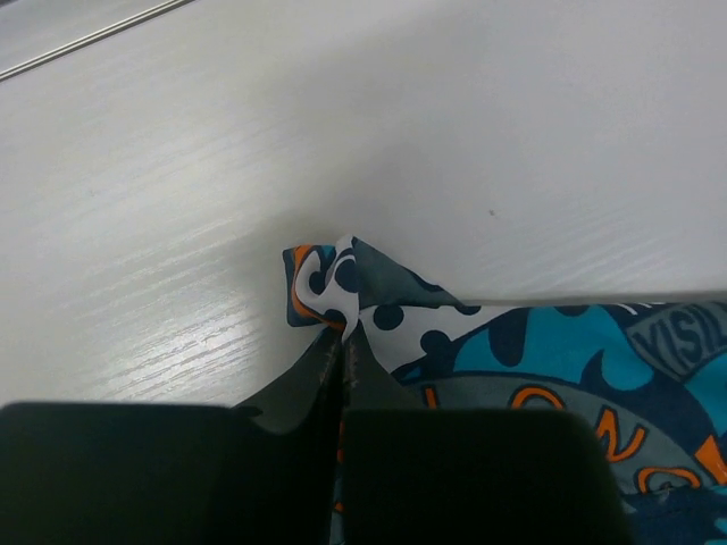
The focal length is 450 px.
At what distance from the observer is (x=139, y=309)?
0.517ft

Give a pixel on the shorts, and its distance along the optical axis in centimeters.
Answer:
(341, 284), 14.0 centimeters

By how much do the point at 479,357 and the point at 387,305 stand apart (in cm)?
3.7

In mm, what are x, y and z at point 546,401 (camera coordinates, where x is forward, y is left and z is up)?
(153, -65, -45)

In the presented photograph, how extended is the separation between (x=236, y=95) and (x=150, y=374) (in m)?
0.104

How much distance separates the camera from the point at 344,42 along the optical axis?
15.9 cm

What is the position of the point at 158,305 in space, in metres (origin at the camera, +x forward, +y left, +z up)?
(0.158, 0.072, -0.012)

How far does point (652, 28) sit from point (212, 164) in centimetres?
17.4

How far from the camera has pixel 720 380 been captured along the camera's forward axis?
156 millimetres

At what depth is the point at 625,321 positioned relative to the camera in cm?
16.0

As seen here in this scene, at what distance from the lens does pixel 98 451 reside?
31 mm

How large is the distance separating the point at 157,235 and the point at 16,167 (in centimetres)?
5.1

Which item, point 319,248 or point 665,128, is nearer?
point 319,248

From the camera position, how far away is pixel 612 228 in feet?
0.570

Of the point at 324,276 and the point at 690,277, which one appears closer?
the point at 324,276

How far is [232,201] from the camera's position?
0.520 ft

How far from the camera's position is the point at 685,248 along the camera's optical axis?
0.582ft
